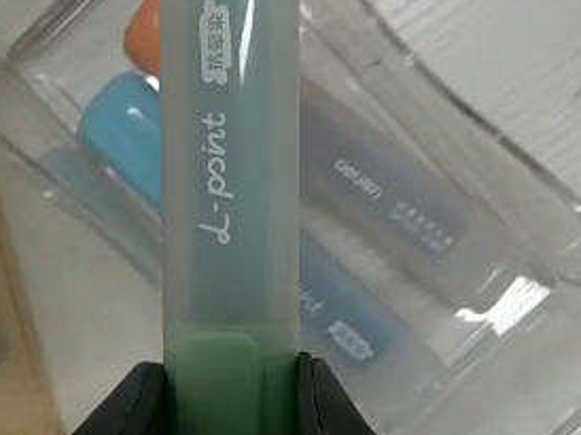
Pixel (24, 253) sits 231 mm from the camera.
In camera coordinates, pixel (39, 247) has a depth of 231 mm.
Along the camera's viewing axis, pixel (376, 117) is 229 mm out.
